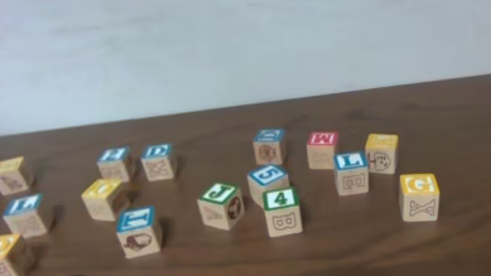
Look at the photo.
1. Which of the block at (418, 184) or the wooden cube at (3, 260) would come nearer the other if slid leftward in the camera's view?
the block
2. In a Ken Burns effect going from the block at (418, 184) to the wooden cube at (3, 260), does the view drift left or right?
left
